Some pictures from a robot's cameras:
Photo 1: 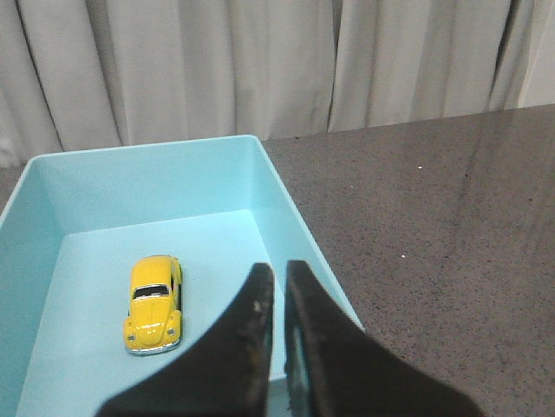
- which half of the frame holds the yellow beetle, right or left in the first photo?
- left
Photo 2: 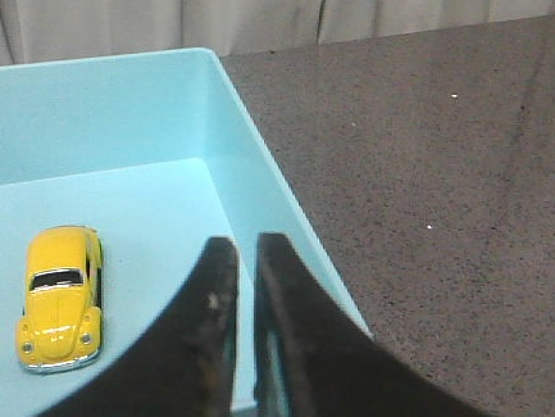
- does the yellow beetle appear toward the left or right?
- left
